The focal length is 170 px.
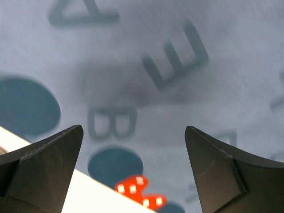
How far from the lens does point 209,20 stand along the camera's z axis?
0.483 ft

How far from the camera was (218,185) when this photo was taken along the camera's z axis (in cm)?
8.7

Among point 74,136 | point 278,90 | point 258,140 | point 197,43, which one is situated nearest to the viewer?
point 74,136

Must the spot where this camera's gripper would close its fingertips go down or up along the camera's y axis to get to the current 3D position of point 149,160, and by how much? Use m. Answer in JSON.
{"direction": "down", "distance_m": 0.047}

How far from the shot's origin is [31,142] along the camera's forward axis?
197 mm

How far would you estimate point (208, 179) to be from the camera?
0.328 feet

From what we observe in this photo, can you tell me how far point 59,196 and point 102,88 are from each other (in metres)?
0.099

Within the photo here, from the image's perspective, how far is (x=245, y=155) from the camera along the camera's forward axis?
3.20 inches

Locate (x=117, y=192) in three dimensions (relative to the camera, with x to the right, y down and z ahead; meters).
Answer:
(-0.031, 0.114, 0.239)

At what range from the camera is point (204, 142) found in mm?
106

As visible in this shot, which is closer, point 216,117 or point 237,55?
point 237,55

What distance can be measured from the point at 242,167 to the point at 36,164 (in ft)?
0.303

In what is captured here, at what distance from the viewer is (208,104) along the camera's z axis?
0.182 meters

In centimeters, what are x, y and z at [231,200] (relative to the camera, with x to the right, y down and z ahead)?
(4.0, 4.1, 7.6)

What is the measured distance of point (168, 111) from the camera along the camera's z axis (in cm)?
18.4

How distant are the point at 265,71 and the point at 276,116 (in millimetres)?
60

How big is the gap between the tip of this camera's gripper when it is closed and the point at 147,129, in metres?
0.047

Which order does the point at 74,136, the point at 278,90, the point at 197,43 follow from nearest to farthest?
the point at 74,136 → the point at 197,43 → the point at 278,90

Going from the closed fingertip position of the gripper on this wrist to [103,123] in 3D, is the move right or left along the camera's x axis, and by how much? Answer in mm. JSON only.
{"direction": "left", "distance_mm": 35}

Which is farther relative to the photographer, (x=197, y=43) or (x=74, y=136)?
(x=197, y=43)

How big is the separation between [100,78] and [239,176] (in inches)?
5.41

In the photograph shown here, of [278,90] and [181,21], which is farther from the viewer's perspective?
[278,90]

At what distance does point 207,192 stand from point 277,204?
1.95 inches

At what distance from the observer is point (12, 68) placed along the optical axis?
15.9 cm

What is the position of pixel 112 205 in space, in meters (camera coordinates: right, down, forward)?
(-0.040, 0.142, 0.254)

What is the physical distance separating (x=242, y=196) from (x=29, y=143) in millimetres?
213

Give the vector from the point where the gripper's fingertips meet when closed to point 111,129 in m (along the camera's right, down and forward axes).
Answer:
(-0.026, 0.005, 0.043)
